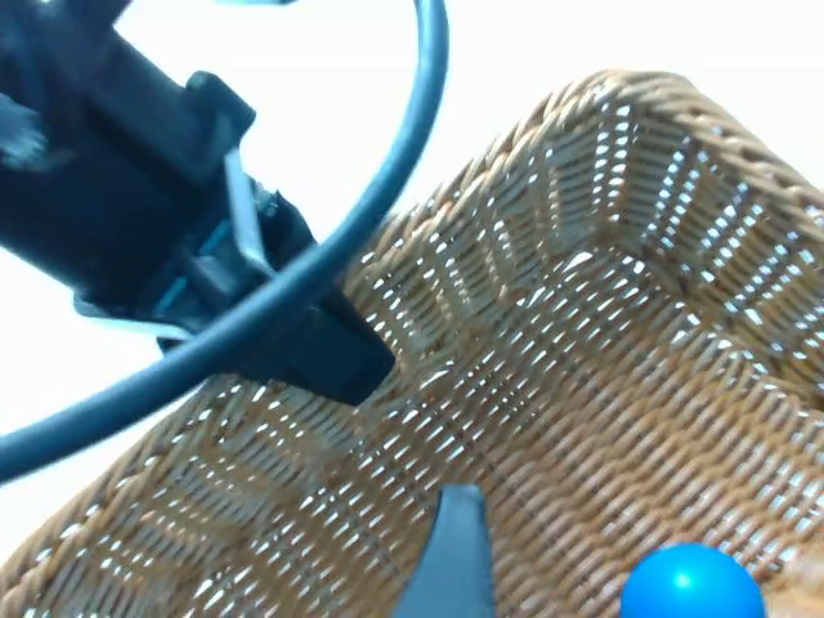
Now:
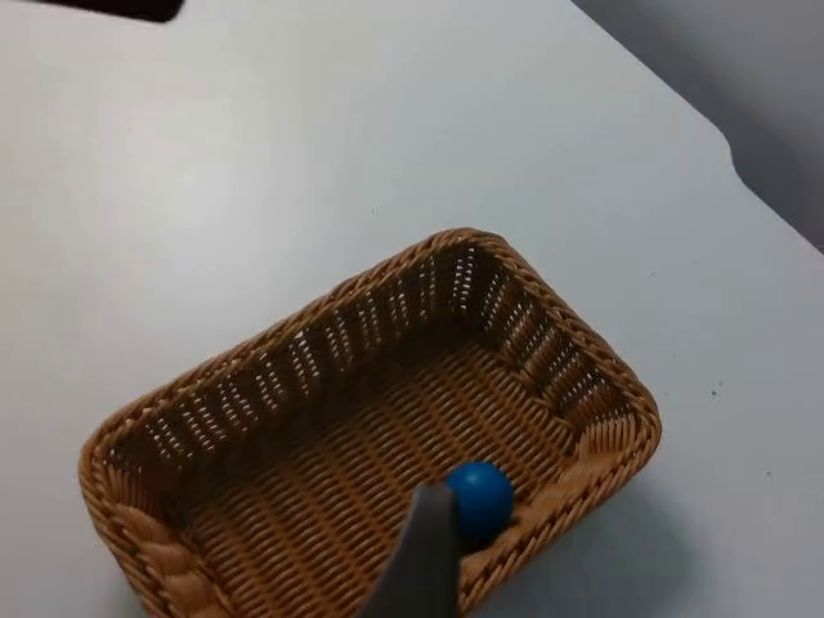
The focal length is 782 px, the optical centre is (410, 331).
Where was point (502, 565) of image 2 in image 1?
out of view
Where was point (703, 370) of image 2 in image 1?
out of view
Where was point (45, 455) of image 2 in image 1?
hidden
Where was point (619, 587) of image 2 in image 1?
out of view
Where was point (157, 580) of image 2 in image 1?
out of view
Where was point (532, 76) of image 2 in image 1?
out of view
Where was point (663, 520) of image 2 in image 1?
out of view
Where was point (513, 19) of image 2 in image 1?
out of view
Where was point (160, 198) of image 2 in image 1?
hidden
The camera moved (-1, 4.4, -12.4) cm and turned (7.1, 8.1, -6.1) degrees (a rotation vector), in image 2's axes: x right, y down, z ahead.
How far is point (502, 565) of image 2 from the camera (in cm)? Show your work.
Match in image 1: out of view, so can't triangulate
Depth ≈ 41.3 cm
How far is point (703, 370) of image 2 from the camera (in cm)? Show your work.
Match in image 1: out of view, so can't triangulate
Depth ≈ 56.3 cm
